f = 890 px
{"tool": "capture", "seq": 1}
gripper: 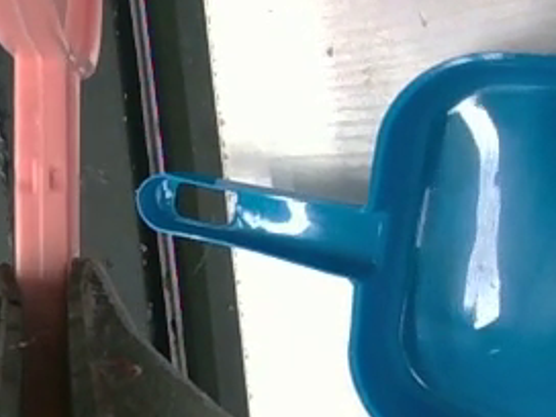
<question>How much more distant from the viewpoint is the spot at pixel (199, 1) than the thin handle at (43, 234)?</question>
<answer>Roughly 179 millimetres</answer>
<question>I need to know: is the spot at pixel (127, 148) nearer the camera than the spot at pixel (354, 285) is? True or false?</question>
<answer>False</answer>
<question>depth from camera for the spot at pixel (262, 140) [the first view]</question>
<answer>Roughly 298 millimetres</answer>
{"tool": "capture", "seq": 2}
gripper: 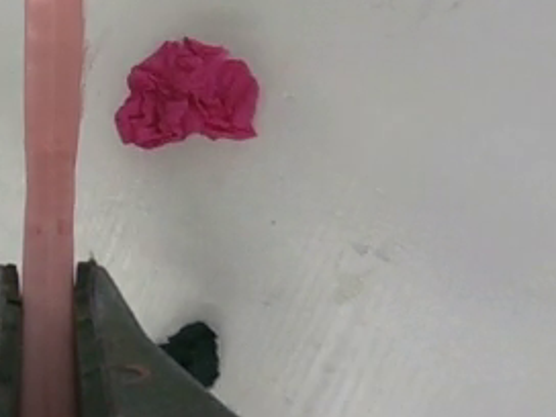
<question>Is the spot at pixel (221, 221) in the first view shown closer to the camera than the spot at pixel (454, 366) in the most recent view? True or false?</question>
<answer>True</answer>
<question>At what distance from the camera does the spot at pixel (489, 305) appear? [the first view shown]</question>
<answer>Roughly 278 millimetres</answer>
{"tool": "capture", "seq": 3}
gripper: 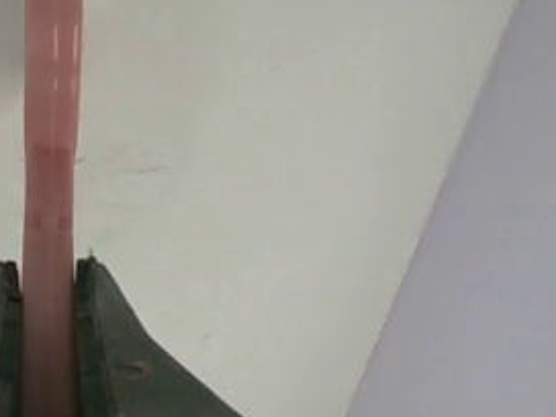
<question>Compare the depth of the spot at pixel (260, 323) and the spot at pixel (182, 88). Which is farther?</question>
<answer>The spot at pixel (260, 323)</answer>
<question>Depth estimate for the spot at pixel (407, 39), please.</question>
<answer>Roughly 455 millimetres</answer>
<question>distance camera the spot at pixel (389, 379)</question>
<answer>Roughly 624 millimetres</answer>
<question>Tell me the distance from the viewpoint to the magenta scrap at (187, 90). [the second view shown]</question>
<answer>Roughly 383 millimetres</answer>
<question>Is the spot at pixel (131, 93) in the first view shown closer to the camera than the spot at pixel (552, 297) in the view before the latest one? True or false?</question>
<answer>True</answer>
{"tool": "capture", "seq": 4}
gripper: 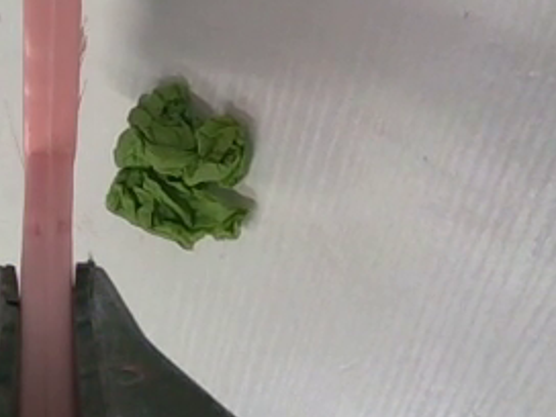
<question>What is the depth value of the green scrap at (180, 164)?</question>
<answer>Roughly 285 millimetres</answer>
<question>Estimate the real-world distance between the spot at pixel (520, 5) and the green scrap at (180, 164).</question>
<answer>Roughly 108 millimetres</answer>
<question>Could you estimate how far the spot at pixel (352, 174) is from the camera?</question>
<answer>Roughly 273 millimetres</answer>
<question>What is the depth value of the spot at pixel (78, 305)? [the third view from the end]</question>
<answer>Roughly 117 millimetres</answer>
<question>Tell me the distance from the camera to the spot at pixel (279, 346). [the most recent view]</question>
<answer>Roughly 309 millimetres</answer>
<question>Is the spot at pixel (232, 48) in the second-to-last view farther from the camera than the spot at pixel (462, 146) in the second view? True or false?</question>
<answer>False</answer>
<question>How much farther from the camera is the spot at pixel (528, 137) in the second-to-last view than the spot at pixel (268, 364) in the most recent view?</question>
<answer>227 millimetres</answer>
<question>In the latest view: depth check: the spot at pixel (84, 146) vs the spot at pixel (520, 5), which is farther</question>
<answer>The spot at pixel (84, 146)</answer>
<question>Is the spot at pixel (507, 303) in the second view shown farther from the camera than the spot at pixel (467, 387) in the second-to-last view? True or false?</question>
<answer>False</answer>
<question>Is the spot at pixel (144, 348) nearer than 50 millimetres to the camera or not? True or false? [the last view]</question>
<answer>False</answer>
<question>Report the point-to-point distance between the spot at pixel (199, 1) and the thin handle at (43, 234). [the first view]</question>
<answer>Roughly 193 millimetres</answer>
